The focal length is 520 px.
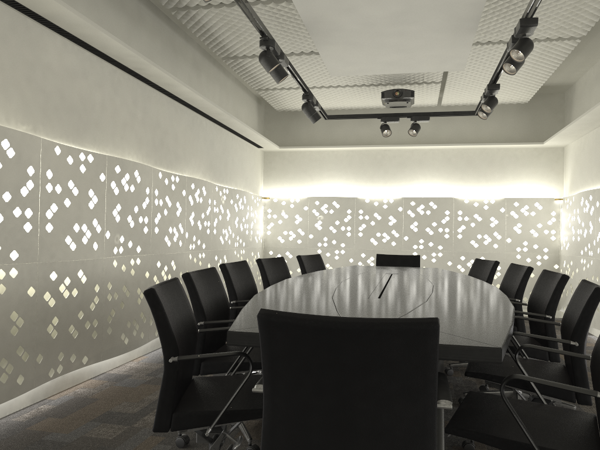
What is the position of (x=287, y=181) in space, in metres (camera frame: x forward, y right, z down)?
(6.87, -0.17, -0.57)

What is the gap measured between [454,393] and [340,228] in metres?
3.63

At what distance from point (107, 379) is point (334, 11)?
257 cm

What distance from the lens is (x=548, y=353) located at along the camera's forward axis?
8.63ft

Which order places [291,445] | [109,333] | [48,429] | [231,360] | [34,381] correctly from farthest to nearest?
[109,333], [34,381], [48,429], [231,360], [291,445]

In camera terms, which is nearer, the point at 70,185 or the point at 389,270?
the point at 70,185

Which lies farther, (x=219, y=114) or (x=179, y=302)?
(x=219, y=114)

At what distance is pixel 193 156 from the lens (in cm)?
474

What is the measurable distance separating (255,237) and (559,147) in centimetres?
383

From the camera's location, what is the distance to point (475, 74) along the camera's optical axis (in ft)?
16.3

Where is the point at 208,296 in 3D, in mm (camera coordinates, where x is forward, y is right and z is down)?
(2459, -434, 337)

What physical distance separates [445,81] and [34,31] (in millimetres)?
4350

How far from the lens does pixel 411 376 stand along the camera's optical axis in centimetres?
116

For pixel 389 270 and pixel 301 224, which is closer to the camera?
pixel 389 270

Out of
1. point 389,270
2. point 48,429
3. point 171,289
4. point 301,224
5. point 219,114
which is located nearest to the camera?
point 171,289

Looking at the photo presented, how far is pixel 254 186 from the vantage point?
6570mm

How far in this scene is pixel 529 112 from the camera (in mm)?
6254

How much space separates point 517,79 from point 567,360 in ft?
12.0

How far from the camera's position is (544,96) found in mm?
6222

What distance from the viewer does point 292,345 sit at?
47.1 inches

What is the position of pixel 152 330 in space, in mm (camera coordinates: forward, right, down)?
(3924, -1113, 799)

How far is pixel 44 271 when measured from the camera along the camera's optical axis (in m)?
2.74

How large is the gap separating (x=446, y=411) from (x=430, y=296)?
0.80 m
